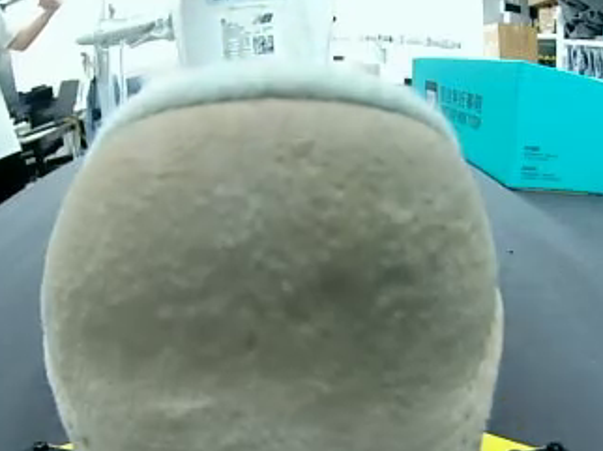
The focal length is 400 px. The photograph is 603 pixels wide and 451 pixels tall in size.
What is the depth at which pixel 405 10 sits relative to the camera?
3.699 metres

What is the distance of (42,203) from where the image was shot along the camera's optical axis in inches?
16.77

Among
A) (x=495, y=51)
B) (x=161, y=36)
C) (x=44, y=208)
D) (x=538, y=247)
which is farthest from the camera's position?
(x=495, y=51)

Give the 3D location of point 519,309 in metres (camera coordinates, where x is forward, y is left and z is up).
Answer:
(0.188, -0.120, -0.042)

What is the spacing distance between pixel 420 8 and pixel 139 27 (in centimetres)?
327.0

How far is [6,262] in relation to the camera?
27.3 cm

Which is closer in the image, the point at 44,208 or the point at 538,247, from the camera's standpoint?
the point at 538,247

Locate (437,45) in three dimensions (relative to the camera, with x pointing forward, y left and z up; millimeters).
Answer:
(3800, -1446, 1998)

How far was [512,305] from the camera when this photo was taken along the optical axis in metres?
0.191

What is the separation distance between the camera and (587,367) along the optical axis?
0.142 m

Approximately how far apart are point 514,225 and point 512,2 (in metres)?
5.223

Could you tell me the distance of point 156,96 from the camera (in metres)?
0.051

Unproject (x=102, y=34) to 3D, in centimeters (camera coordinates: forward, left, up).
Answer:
(157.4, 94.3, 96.1)

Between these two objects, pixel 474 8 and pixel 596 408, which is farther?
pixel 474 8

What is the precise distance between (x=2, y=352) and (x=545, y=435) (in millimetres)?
269

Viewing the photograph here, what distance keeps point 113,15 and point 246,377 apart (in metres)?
2.068

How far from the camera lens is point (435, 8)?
3.743 meters

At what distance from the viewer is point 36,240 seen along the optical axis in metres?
0.311

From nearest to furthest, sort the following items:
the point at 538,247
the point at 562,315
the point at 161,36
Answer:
the point at 562,315
the point at 538,247
the point at 161,36

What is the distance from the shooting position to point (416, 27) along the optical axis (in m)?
3.745

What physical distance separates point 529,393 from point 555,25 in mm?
4633

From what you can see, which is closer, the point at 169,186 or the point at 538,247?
the point at 169,186

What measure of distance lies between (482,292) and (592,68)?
155.15 inches
